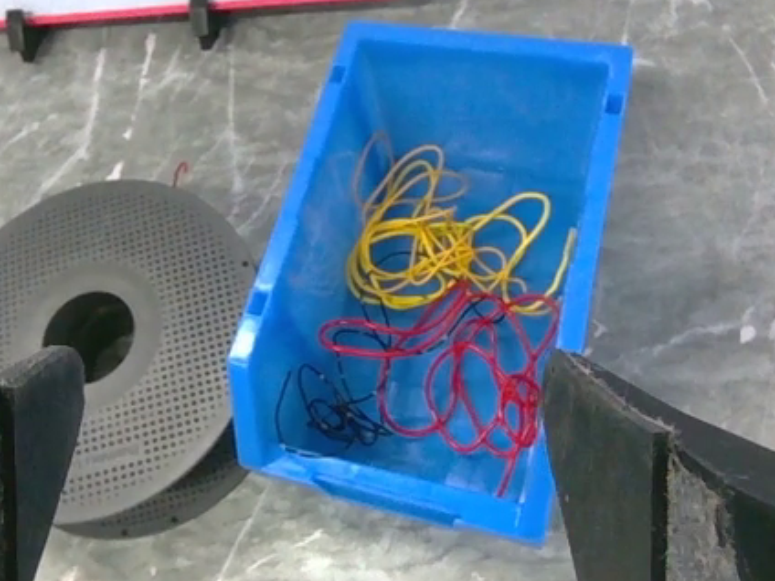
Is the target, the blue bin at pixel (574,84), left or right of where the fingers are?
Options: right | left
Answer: right
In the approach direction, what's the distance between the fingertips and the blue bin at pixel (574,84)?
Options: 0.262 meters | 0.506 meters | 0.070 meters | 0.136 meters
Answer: 0.262 meters
